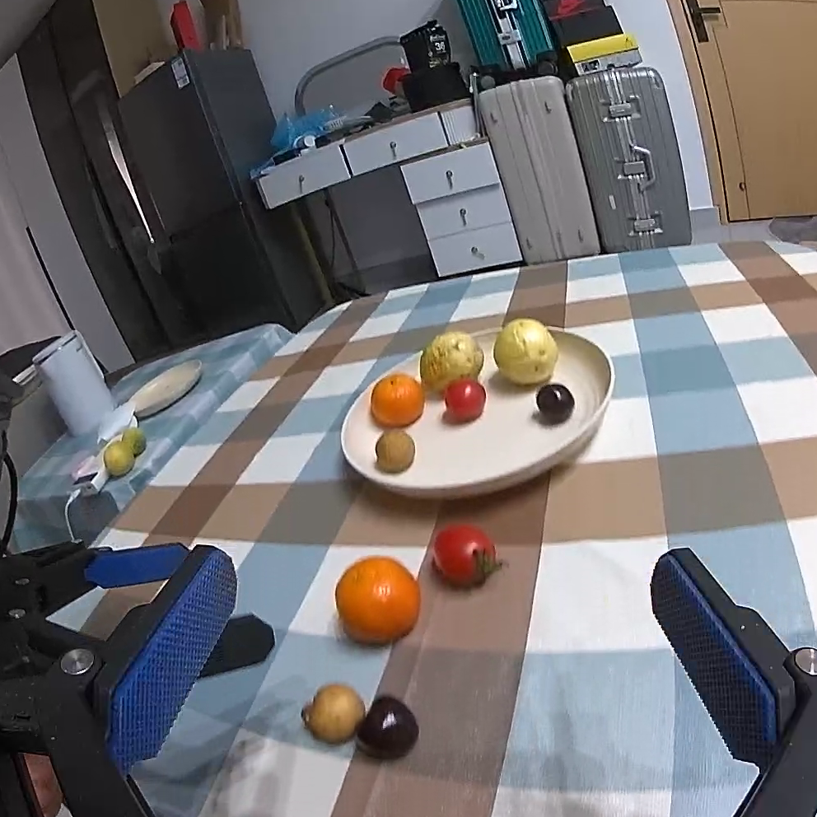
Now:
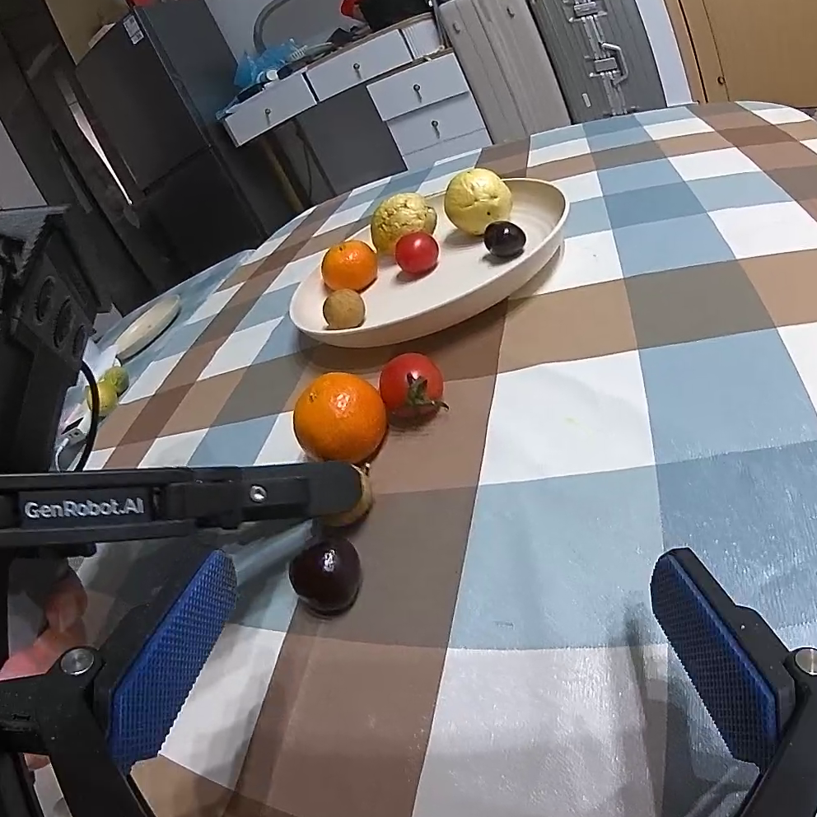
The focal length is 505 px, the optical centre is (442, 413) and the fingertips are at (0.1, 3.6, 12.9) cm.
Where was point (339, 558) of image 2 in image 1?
[396, 717]
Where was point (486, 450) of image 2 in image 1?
[531, 619]
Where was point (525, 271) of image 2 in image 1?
[573, 445]
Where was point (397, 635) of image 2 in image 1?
[453, 774]
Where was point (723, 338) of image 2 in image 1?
[740, 529]
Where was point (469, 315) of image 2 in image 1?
[517, 482]
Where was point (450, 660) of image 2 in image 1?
[500, 796]
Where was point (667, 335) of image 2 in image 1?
[692, 522]
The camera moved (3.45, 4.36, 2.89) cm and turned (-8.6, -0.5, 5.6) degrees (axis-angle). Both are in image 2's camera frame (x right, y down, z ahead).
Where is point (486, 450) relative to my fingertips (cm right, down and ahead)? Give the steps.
Match in image 1: (531, 619)
Lens distortion: too large to triangulate
Depth by eye ≈ 20.4 cm
Right of the camera = (x − centre x) × depth ÷ focal length = (486 − 442) × 20.4 ÷ 505 = 1.8 cm
Down from the camera = (y − centre y) × depth ÷ focal length = (450 − 413) × 20.4 ÷ 505 = 1.5 cm
From the fingertips = (right, down, depth) − fingertips = (1.8, 1.5, 20.4) − (0.1, 3.6, 12.9) = (1.7, -2.1, 7.5) cm
Between the fingers? no
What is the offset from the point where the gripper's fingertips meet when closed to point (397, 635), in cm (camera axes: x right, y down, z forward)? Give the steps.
Match in image 1: (453, 774)
Lens distortion: too large to triangulate
Depth by eye ≈ 15.7 cm
Right of the camera ≈ -1.5 cm
Down from the camera ≈ 7.4 cm
From the fingertips = (right, down, depth) − fingertips = (-1.5, 7.4, 15.7) − (0.1, 3.6, 12.9) = (-1.6, 3.8, 2.8) cm
Between the fingers? no
